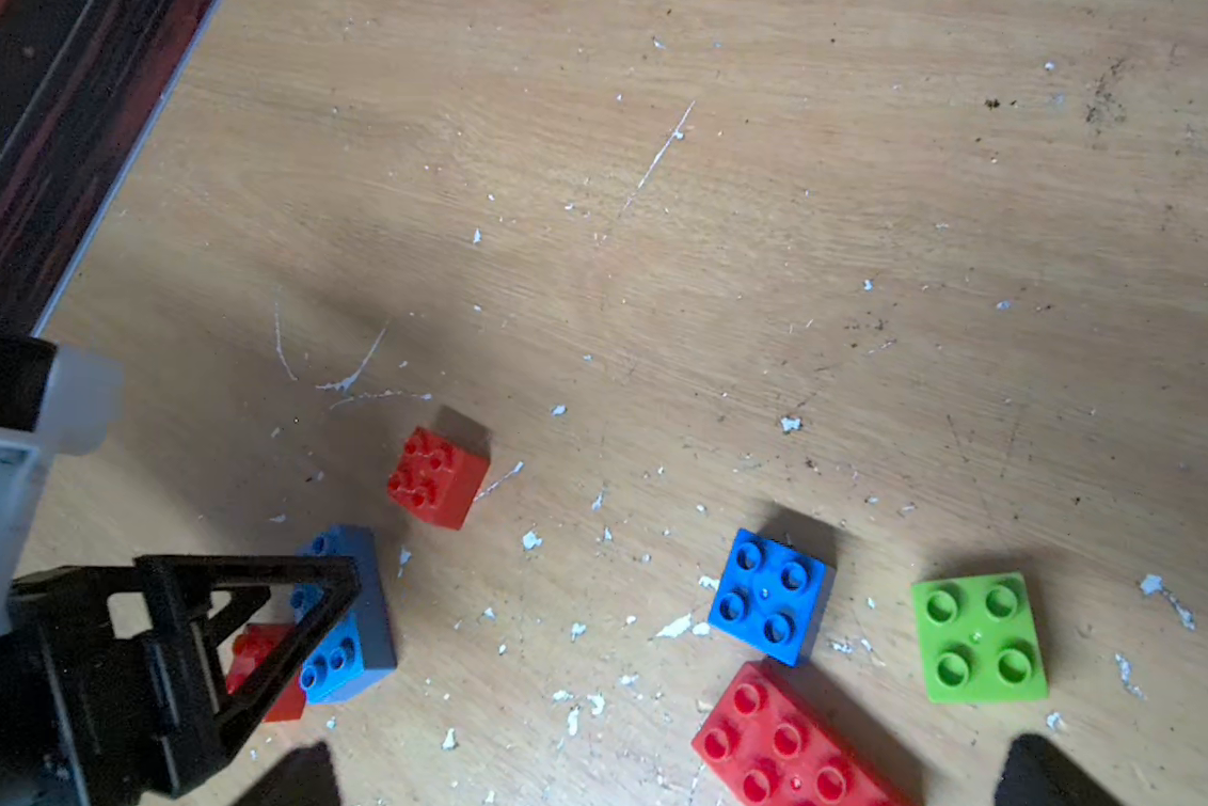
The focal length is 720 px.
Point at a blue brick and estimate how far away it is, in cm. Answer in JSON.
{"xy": [775, 584], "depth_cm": 23.4}
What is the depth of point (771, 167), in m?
0.306
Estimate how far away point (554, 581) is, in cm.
29.0
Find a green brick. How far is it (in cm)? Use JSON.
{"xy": [981, 656], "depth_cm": 20.4}
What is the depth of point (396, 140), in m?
0.418
